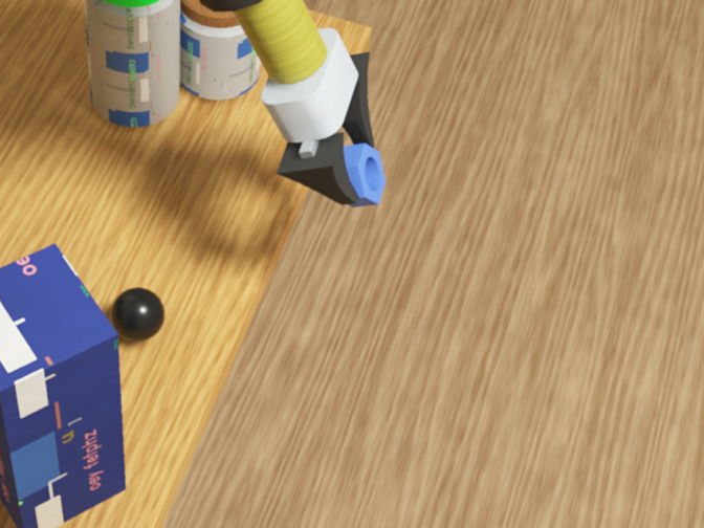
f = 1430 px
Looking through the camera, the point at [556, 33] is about 220.8 centimetres away.
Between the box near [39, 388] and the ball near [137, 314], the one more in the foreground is the box.
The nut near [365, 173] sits 101.2 centimetres from the camera.
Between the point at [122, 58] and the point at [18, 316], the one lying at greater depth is the point at [122, 58].
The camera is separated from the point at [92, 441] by 89.9 centimetres.
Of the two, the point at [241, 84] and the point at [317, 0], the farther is the point at [317, 0].
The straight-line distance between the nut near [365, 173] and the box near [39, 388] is 30.4 centimetres.
